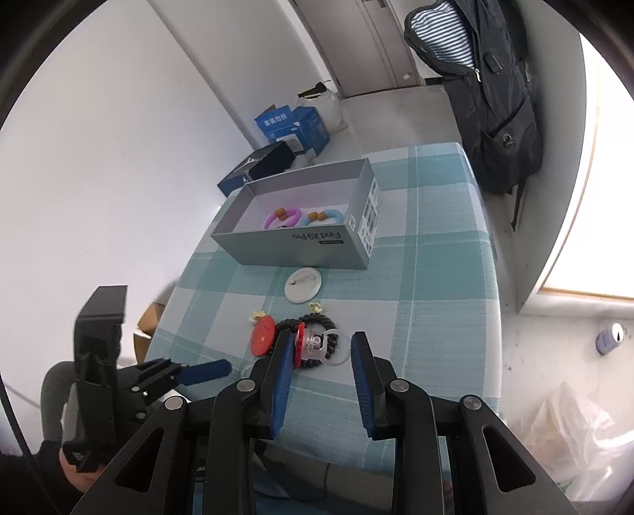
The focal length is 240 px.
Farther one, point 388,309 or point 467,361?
point 388,309

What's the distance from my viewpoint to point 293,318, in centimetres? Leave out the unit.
23.4

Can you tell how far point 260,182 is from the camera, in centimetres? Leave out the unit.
30.4

